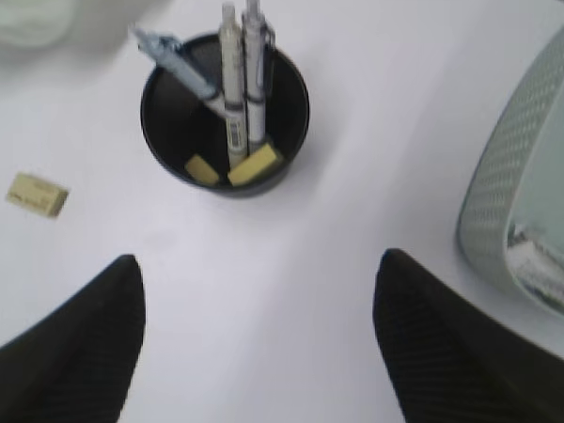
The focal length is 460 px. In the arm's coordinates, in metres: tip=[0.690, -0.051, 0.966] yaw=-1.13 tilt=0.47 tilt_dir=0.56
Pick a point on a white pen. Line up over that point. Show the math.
White pen: at (230, 32)
Where the gripper would land: (272, 240)
Gap right in the picture ≈ -0.016 m
Gap up in the picture ≈ 0.098 m
Picture right, in the arm's axes = (cos(yaw), sin(yaw)) = (cos(-1.13), sin(-1.13)) = (0.427, -0.904)
Picture up, in the arm's axes = (-sin(yaw), cos(yaw)) = (0.904, 0.427)
Move = gap right × picture right + gap up × picture up = -0.016 × (0.427, -0.904) + 0.098 × (0.904, 0.427) = (0.082, 0.056) m
New position = tip + move = (0.690, -0.051) + (0.082, 0.056) = (0.772, 0.005) m
Distance to move = √(0.082² + 0.056²) = 0.099 m
Lined up before the move (within 0.02 m)? 0.099 ≥ 0.02, so no
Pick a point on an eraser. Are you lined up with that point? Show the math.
Eraser: at (36, 195)
Where the gripper would land: (272, 240)
Gap right in the picture ≈ -0.155 m
Gap up in the picture ≈ 0.031 m
Picture right, in the arm's axes = (cos(yaw), sin(yaw)) = (cos(-1.13), sin(-1.13)) = (0.427, -0.904)
Picture up, in the arm's axes = (-sin(yaw), cos(yaw)) = (0.904, 0.427)
Move = gap right × picture right + gap up × picture up = -0.155 × (0.427, -0.904) + 0.031 × (0.904, 0.427) = (-0.038, 0.153) m
New position = tip + move = (0.690, -0.051) + (-0.038, 0.153) = (0.652, 0.102) m
Distance to move = √((-0.038)² + 0.153²) = 0.158 m
Lined up (within 0.02 m)? 0.158 ≥ 0.02, so no
